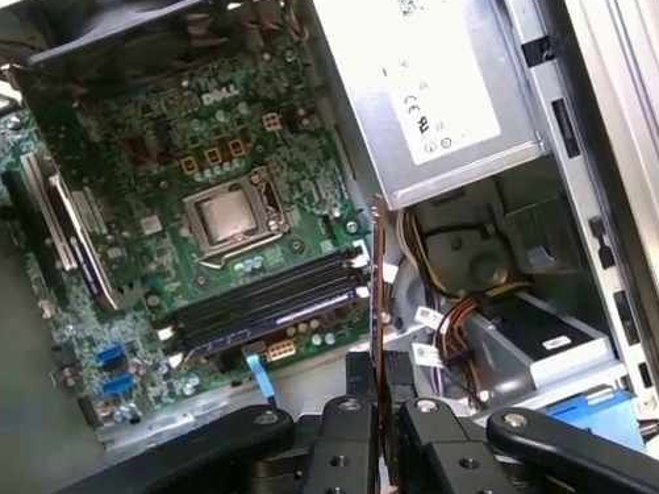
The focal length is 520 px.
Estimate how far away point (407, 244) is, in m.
0.387
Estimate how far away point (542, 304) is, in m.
0.319
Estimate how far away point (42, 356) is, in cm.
37.1
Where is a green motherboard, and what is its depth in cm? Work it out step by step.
Location: (199, 178)
Edge pixels: (25, 264), (337, 154)
Size in the image = √((337 - 25)² + (264 - 154)²) = 331 px
Real size ≈ 24.5 cm
Depth = focal length · real size / size in the image = 520 · 24.5 / 331 = 38.5 cm
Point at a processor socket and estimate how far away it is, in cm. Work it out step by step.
Location: (234, 216)
Edge pixels: (192, 231), (277, 199)
Size in the image = √((277 - 192)² + (231 - 199)²) = 91 px
Real size ≈ 6.6 cm
Depth = focal length · real size / size in the image = 520 · 6.6 / 91 = 37.7 cm
